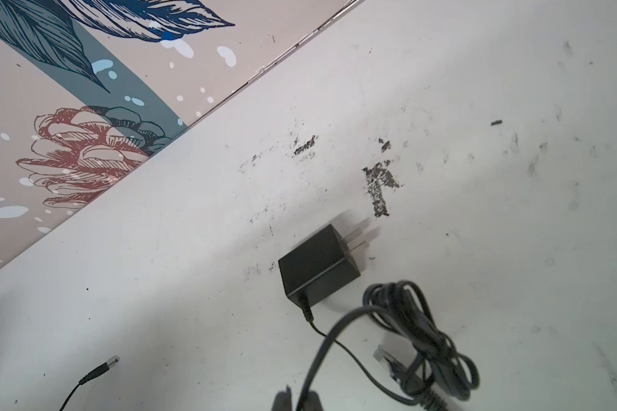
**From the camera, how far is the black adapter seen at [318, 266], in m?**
roughly 0.213 m

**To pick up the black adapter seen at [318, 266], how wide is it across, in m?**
roughly 0.052 m

